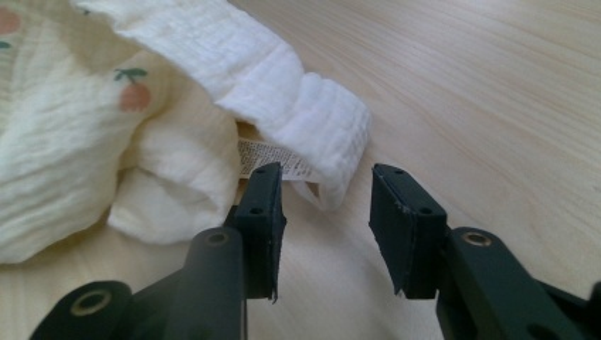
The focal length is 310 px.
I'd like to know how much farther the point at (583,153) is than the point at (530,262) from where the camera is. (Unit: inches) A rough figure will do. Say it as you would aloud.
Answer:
one inch
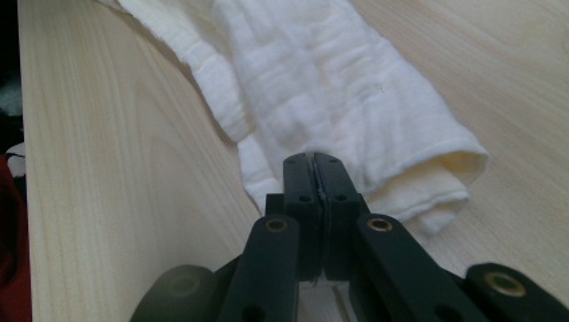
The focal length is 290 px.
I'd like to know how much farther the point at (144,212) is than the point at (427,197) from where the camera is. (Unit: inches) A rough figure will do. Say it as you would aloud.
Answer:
two inches
